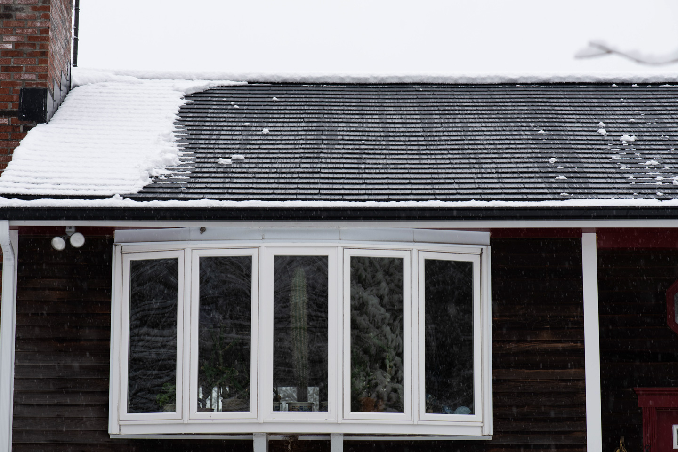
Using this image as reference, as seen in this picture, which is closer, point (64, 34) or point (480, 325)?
point (480, 325)

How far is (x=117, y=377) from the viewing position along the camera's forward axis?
10.6m

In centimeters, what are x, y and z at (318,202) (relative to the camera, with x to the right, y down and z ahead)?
(-17, -19, 1025)

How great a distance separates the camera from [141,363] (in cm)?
1066

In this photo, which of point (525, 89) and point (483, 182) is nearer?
point (483, 182)

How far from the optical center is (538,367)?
11.1 m

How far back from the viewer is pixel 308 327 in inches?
413

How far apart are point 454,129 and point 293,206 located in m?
3.89

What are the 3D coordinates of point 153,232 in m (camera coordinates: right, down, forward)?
(-1.57, 0.06, 10.73)

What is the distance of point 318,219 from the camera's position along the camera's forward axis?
33.4 feet

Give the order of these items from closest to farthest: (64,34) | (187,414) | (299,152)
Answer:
(187,414) < (299,152) < (64,34)

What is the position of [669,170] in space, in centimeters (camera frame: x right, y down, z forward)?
(305, -51, 1168)

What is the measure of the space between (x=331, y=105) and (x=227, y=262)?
466 centimetres

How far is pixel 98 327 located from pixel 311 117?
4.12 metres

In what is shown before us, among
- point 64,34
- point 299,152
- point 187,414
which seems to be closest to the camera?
point 187,414

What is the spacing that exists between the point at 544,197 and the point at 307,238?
200cm

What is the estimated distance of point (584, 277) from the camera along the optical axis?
36.6 feet

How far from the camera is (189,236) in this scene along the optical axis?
420 inches

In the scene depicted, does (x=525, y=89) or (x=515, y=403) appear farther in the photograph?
(x=525, y=89)

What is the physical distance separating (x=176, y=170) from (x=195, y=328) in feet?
5.64

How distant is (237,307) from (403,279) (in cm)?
141

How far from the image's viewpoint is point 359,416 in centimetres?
1030

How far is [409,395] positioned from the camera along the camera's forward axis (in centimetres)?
1039
